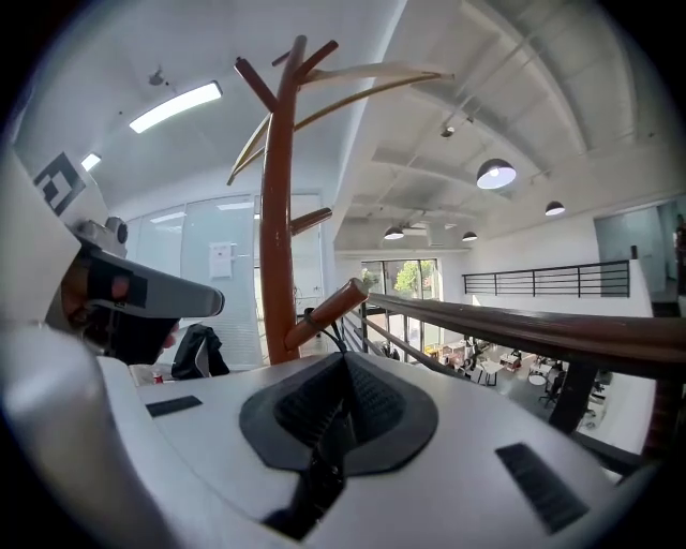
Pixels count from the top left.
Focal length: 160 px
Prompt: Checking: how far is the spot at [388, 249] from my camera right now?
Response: 5.121 m

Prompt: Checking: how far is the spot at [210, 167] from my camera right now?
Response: 1.753 m

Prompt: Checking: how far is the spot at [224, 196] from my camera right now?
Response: 1.809 m

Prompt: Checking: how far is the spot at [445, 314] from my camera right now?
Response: 0.435 m

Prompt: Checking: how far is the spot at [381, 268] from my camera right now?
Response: 5.584 m

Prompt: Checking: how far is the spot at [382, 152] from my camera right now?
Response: 2.568 m

